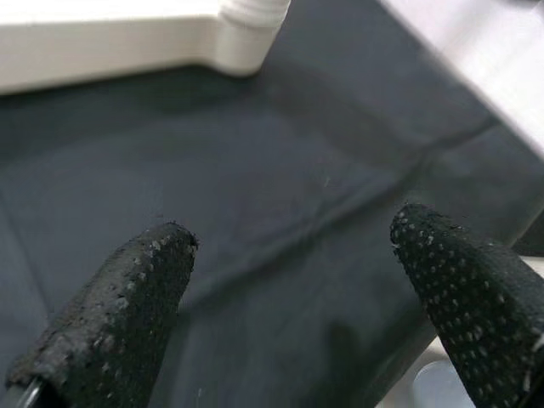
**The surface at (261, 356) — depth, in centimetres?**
19.2 centimetres.

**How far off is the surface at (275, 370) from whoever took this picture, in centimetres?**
19.0 centimetres.

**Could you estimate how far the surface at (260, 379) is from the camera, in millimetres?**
184 millimetres.

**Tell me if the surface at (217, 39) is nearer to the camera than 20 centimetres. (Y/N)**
N.

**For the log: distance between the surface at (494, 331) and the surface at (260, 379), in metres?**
0.148 metres.

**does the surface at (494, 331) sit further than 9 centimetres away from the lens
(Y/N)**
N.

